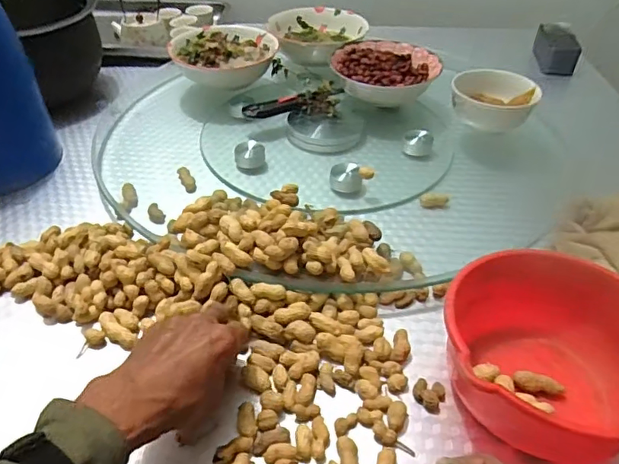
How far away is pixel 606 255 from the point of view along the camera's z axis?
550 mm

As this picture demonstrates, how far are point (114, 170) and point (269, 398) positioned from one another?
412 mm

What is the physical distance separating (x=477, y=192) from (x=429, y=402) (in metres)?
0.332

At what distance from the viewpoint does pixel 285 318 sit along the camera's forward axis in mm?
486

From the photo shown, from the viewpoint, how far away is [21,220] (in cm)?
61.1

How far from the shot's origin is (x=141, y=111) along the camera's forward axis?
0.832m

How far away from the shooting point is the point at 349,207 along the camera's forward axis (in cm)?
65.0

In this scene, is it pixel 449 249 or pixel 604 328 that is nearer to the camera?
pixel 604 328

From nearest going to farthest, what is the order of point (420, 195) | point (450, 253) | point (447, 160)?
point (450, 253)
point (420, 195)
point (447, 160)

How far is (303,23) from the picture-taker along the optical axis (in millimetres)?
976

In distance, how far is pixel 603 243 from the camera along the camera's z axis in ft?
1.816

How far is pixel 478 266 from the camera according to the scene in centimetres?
45.8

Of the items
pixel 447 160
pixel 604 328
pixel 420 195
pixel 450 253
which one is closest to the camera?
pixel 604 328

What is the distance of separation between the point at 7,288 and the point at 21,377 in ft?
0.383

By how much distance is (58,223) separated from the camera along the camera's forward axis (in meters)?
0.619

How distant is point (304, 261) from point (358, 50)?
0.470 meters

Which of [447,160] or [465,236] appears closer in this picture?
[465,236]

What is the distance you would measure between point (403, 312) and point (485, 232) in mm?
164

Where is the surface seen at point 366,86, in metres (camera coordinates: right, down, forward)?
(0.086, -0.222, 0.774)

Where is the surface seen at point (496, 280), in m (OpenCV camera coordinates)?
(0.171, 0.045, 0.482)

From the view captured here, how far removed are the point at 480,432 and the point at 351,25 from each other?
0.750m

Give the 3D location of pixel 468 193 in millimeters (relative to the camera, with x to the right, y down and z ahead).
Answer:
(208, -51, 680)

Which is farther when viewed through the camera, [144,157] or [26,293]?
[144,157]
